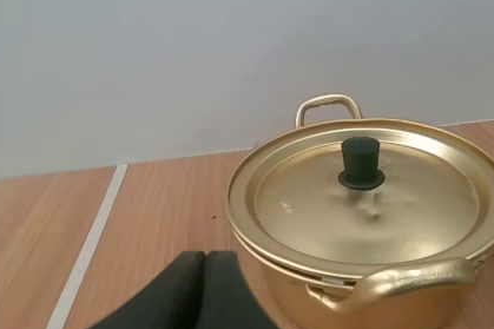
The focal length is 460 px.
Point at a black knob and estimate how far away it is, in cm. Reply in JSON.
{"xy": [360, 175], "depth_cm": 27.3}
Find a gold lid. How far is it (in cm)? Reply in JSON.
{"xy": [443, 203], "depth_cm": 25.8}
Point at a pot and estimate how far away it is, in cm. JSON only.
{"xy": [370, 221], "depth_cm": 24.9}
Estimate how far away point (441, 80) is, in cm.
46.7
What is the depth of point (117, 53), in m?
0.441
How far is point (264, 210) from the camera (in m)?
0.279
